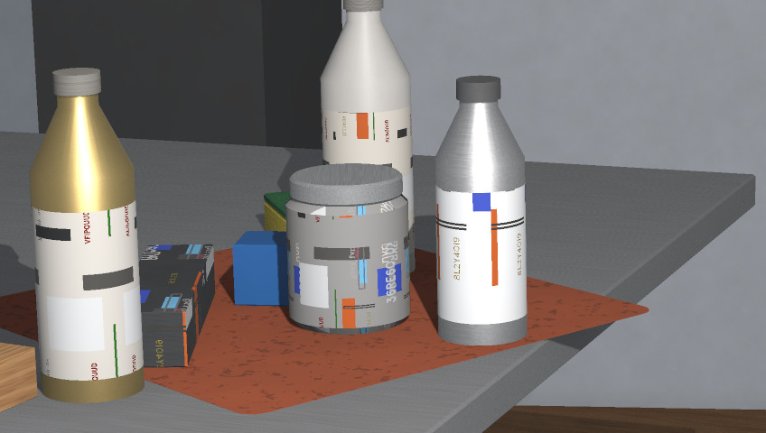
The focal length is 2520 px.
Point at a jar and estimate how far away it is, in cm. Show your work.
Location: (348, 248)
Edges: (345, 163), (350, 333)
Apparent size = √((350 - 345)² + (333 - 163)²) = 170 px
Actual size ≈ 12.5 cm
Distance from the camera = focal length · actual size / apparent size = 2520 · 12.5 / 170 = 185.3 cm
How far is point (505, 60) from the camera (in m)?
4.054
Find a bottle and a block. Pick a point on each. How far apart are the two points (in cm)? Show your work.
Bottle: pixel (481, 222), depth ≈ 168.5 cm
Block: pixel (261, 269), depth ≈ 181.5 cm
Gap across the image ≈ 15.7 cm
Depth gap = 181.5 - 168.5 = 13.0 cm
Total distance = √(gap across the image² + depth gap²) = √(15.7² + 13.0²) = 20.4 cm
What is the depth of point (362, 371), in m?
1.652
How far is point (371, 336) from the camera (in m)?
1.735
